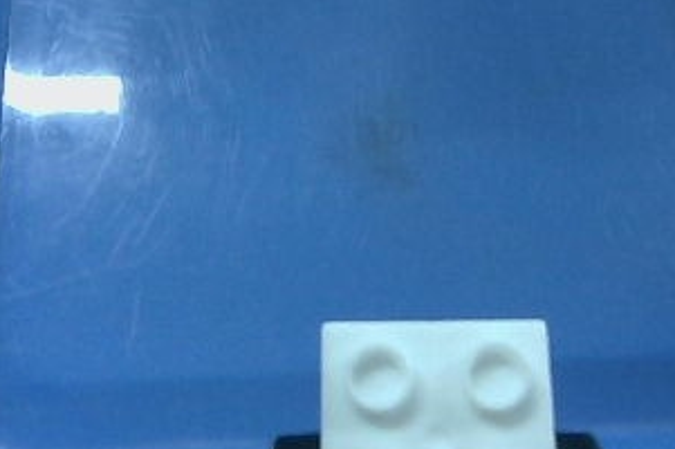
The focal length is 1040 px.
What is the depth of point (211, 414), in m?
0.262
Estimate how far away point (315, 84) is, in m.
0.299
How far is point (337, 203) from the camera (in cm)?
28.5
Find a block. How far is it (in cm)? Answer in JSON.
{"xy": [438, 425], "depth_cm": 14.5}
